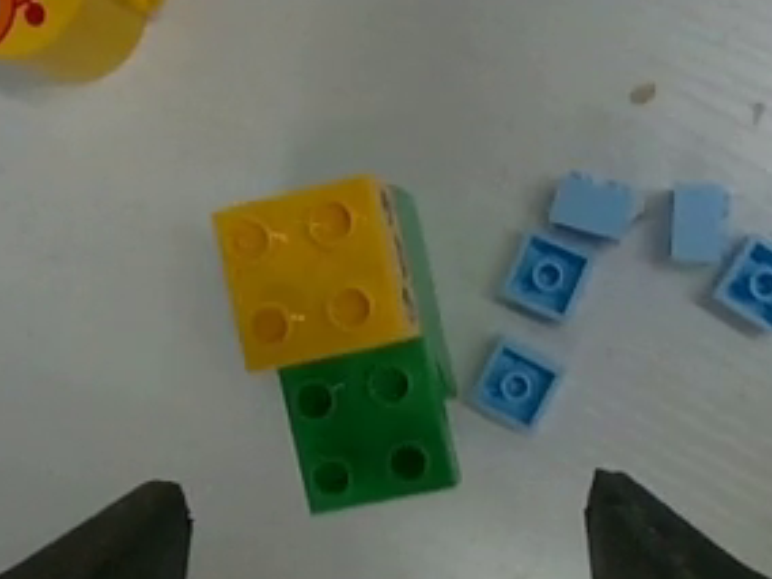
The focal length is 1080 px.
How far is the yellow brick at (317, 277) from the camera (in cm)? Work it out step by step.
True span ≈ 3.1 cm
Endpoints: (298, 193), (335, 355)
Apparent span = √((335 - 298)² + (355 - 193)²) = 166 px
Depth = focal length · true span / apparent span = 1080 · 3.1 / 166 = 20.2 cm
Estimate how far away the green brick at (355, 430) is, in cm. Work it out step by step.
True span ≈ 3.2 cm
Endpoints: (294, 445), (445, 410)
Apparent span = √((445 - 294)² + (445 - 410)²) = 155 px
Depth = focal length · true span / apparent span = 1080 · 3.2 / 155 = 22.3 cm
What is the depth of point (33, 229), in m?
0.257
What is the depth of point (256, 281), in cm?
20.0
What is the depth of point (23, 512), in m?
0.263
